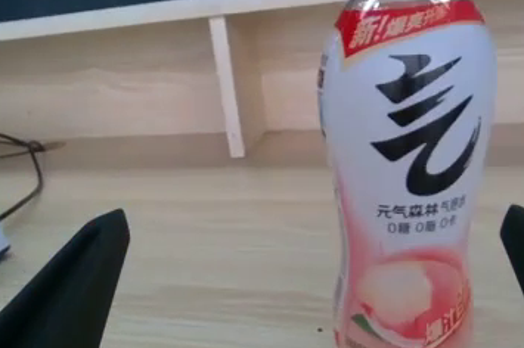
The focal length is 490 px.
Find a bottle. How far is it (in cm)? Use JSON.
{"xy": [408, 61], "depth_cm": 15.6}
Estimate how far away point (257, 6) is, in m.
0.50
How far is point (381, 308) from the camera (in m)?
0.21
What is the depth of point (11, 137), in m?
0.78
